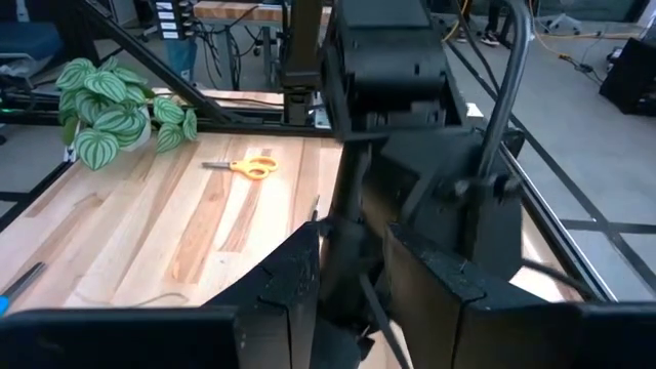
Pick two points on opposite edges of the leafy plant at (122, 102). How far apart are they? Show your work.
Real size ≈ 15.0 cm
Edge pixels: (111, 58), (134, 145)
Size in the image = √((134 − 111)² + (145 − 58)²) = 90 px
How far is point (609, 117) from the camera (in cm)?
275.3
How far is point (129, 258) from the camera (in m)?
0.409
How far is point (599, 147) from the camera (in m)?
2.377
